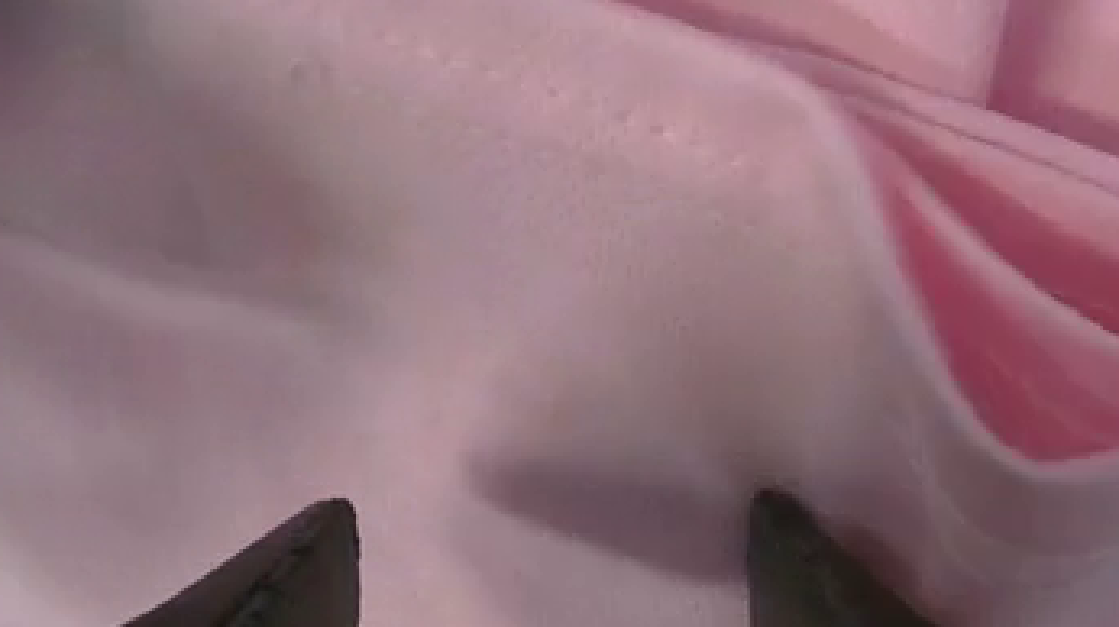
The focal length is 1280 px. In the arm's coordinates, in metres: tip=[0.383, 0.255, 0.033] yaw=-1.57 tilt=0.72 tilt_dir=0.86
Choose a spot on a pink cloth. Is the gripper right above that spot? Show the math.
Pink cloth: at (577, 75)
Where the gripper would land: (563, 524)
Error right in the image ≈ 0.005 m
Error up in the image ≈ 0.054 m
Image right, in the arm's axes = (cos(yaw), sin(yaw)) = (cos(-1.57), sin(-1.57)) = (0.001, -1.000)
Image up, in the arm's axes = (-sin(yaw), cos(yaw)) = (1.000, 0.001)
Move = error right × image right + error up × image up = 0.005 × (0.001, -1.000) + 0.054 × (1.000, 0.001) = (0.054, -0.005) m
Goal = tip + move = (0.383, 0.255) + (0.054, -0.005) = (0.437, 0.250) m
Distance to move = √(0.054² + (-0.005)²) = 0.054 m
Lined up (within 0.02 m)? 0.054 ≥ 0.02, so no
